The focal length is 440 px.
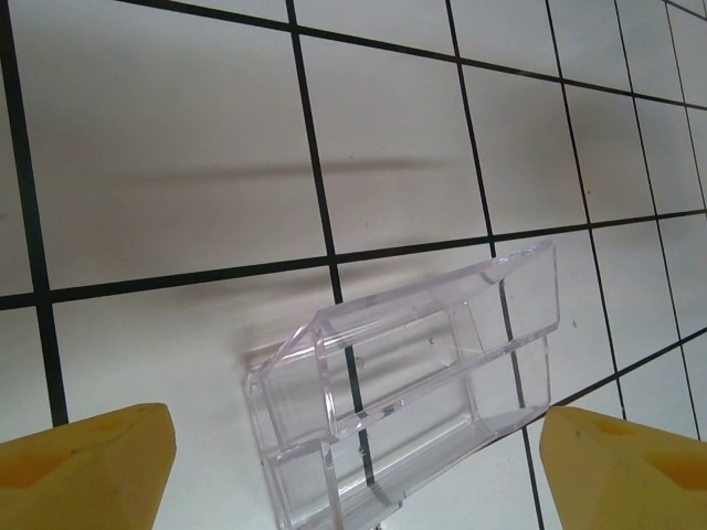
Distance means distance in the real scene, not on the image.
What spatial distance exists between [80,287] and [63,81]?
66 mm

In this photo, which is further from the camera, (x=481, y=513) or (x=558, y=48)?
(x=558, y=48)

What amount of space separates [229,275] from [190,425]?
0.052 meters

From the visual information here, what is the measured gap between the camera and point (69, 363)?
5.09 inches

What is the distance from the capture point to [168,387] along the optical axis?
0.469 feet

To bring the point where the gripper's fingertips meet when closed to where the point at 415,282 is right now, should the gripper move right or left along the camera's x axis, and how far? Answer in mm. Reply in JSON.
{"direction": "right", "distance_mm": 29}

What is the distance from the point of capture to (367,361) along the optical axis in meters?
0.184

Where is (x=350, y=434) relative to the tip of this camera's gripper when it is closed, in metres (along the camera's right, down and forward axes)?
(-0.002, 0.033, 0.082)

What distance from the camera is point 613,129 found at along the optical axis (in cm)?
32.2

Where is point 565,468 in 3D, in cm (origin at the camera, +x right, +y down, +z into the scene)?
(4.2, 3.9, 8.5)

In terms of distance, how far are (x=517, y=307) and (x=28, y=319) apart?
0.218 metres

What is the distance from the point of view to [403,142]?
21.0 centimetres

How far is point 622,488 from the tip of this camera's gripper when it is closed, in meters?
0.049

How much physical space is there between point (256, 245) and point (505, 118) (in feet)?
0.568

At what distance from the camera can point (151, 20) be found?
0.154 meters

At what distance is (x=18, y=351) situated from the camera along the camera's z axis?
0.123 metres

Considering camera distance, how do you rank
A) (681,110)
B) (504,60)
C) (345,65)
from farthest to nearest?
(681,110) > (504,60) > (345,65)

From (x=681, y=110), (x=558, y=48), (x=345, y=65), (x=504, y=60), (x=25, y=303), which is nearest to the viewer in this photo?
(x=25, y=303)

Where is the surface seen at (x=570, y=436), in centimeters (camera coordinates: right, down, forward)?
(4.2, 3.2, 8.3)

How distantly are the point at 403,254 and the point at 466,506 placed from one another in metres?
0.122

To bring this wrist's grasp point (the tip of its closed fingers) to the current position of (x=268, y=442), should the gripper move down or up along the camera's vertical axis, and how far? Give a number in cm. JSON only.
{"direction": "down", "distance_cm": 2.9}

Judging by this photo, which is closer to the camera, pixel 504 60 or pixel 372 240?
pixel 372 240

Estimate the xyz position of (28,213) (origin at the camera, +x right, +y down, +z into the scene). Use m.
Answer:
(-0.096, -0.016, 0.128)

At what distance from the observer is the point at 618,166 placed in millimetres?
320

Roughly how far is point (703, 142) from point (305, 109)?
1.397 ft

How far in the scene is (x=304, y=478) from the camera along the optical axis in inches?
6.46
